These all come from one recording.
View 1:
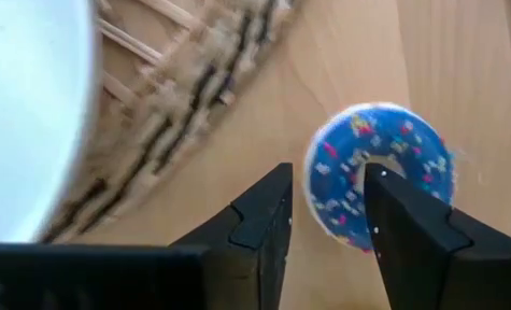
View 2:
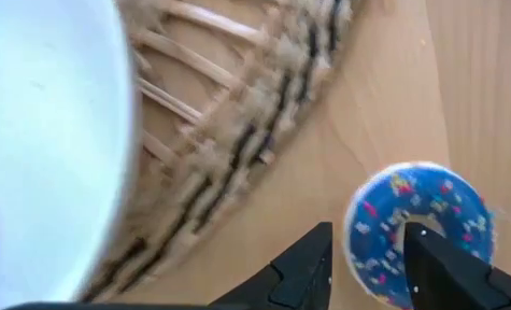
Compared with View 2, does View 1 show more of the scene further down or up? Down
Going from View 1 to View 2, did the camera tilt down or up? Up
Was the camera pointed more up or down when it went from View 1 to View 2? Up
